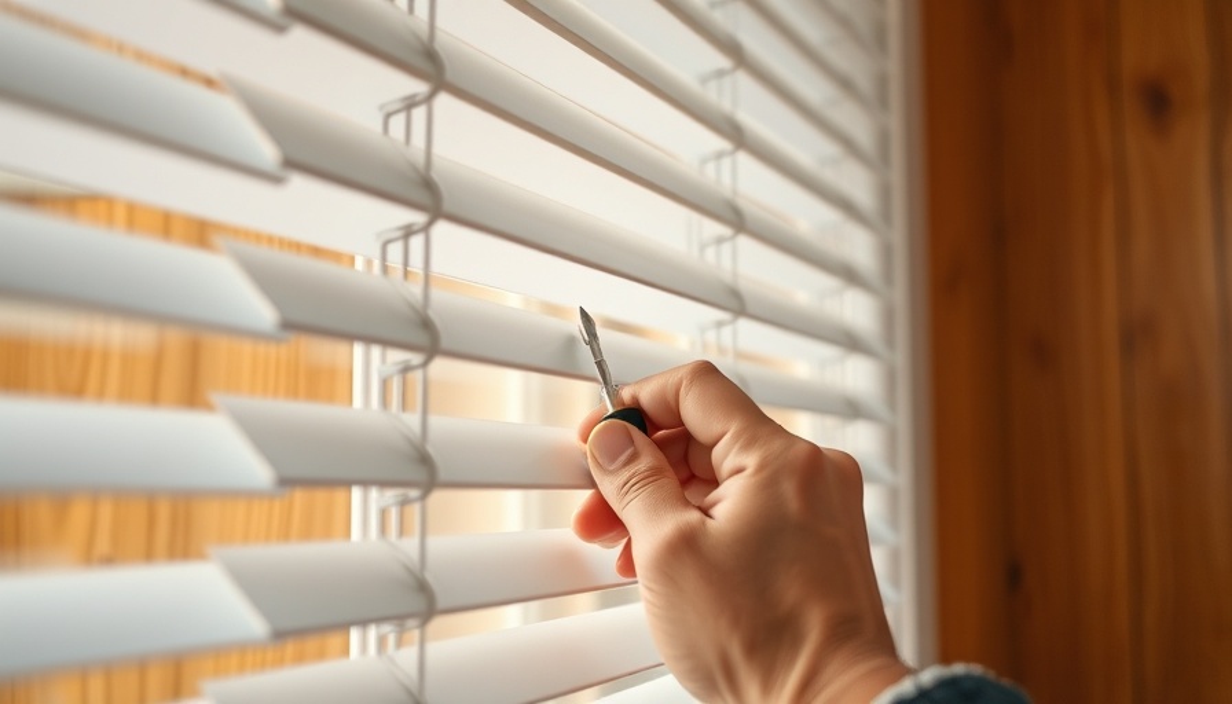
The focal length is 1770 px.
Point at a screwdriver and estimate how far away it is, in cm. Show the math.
Location: (607, 376)
Edge pixels: (578, 308), (642, 433)
Apparent span = √((642 - 578)² + (433 - 308)²) = 140 px
Real span ≈ 5.0 cm
Depth = focal length · real span / apparent span = 1770 · 5.0 / 140 = 63.2 cm
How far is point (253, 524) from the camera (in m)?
0.715
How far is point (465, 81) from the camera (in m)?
0.597
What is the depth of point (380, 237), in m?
0.589
